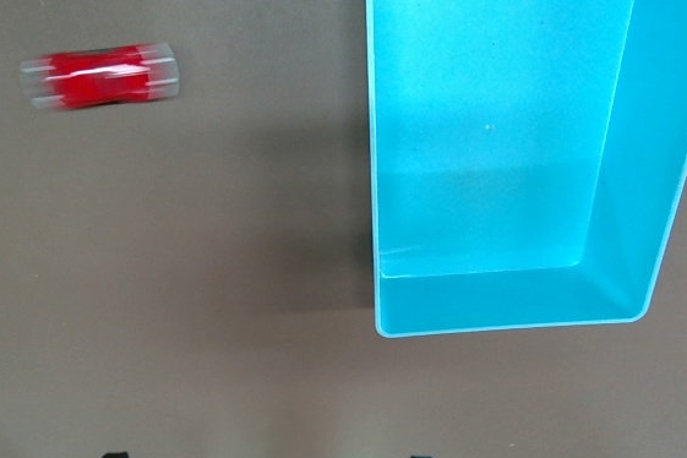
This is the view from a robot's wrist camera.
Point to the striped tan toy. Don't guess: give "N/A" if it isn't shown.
N/A
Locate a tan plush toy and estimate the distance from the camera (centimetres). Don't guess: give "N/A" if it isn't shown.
N/A
